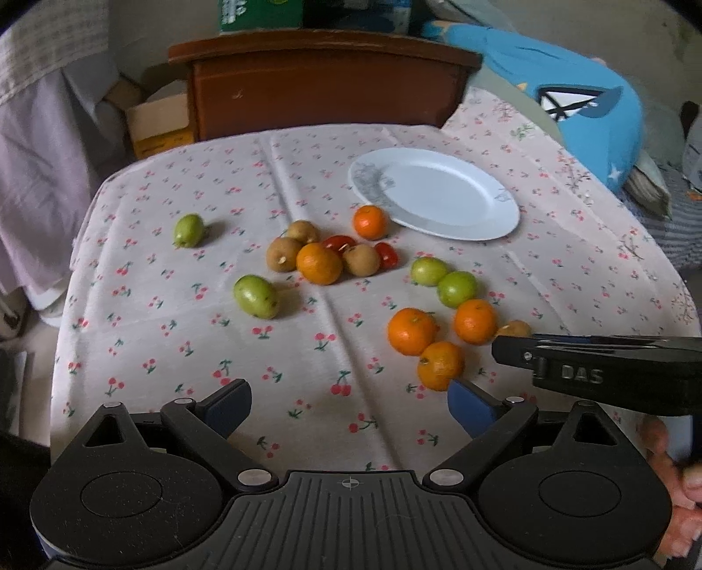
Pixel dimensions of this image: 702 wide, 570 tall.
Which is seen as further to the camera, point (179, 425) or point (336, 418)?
point (336, 418)

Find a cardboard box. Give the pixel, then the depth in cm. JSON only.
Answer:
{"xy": [159, 125], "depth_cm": 45.8}

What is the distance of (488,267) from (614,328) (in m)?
0.151

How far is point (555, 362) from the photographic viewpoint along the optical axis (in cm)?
12.0

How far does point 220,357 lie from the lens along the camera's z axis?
20.3cm

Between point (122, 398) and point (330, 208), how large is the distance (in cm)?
25.4

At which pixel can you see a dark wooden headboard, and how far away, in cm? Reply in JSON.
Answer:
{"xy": [324, 82], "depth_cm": 40.6}

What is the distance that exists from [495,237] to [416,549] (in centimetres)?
30.7

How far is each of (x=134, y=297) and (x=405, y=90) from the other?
0.487 m

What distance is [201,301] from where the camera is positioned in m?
0.231

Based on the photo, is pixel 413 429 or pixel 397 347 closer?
pixel 413 429

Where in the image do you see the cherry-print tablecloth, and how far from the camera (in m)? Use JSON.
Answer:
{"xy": [306, 350], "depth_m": 0.214}

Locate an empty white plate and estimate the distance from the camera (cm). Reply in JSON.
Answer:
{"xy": [439, 193], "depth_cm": 36.2}

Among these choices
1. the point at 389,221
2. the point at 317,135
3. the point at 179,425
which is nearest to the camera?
the point at 179,425

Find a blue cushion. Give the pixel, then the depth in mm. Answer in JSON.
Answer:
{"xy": [570, 100], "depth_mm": 293}

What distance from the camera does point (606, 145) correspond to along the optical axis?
27.1 centimetres

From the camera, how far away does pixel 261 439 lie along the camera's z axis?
0.559 feet

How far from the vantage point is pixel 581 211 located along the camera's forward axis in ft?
1.097

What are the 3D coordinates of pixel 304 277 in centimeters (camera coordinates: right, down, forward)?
(-3.6, -1.9, 24.2)

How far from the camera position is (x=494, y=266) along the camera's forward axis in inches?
11.15

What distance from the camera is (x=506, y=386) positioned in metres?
0.204

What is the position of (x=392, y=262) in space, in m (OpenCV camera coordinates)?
(0.033, -0.033, 0.263)
